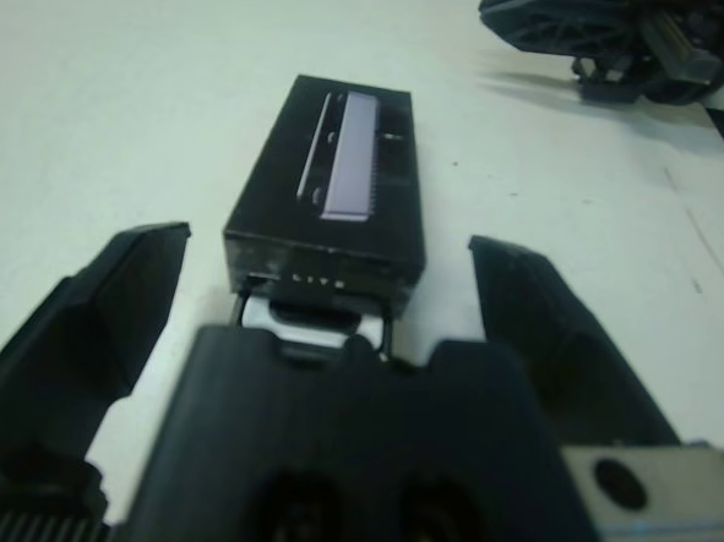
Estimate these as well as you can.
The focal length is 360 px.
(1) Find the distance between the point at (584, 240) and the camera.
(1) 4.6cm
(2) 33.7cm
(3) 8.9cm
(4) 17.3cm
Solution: 4
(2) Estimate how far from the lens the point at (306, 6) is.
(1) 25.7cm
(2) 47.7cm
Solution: 1
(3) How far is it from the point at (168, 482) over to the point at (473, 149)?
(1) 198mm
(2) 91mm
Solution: 1
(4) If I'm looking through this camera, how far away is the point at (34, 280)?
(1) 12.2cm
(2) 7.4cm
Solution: 1
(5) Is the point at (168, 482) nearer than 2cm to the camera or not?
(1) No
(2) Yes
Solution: 1
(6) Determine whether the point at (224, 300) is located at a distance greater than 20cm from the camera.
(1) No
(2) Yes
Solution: 1
